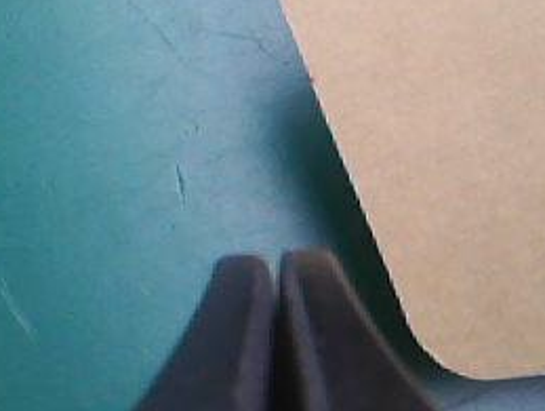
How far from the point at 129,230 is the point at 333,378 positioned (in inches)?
8.03

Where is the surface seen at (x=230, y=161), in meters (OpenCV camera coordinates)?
(-0.012, -0.012, 0.294)

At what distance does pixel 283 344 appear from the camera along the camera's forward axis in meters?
0.099

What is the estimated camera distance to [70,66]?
0.300 meters

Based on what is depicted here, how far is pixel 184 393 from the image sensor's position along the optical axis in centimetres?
8.9

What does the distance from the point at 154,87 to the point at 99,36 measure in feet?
0.075

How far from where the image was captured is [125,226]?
290mm

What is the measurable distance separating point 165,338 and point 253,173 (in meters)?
0.050

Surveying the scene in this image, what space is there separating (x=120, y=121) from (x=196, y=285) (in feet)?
0.169

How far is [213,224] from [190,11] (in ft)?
0.210

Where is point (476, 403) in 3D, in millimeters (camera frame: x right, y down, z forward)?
(53, 50, 280)

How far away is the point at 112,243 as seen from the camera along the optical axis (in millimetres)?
289

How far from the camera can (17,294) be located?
0.939 feet

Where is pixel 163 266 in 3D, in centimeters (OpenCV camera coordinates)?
(-3.0, 1.6, 28.8)

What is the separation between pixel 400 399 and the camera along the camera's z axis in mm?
88

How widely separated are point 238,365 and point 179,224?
0.650 ft

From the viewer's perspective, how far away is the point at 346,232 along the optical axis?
0.950 feet

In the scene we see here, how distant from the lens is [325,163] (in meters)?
0.293
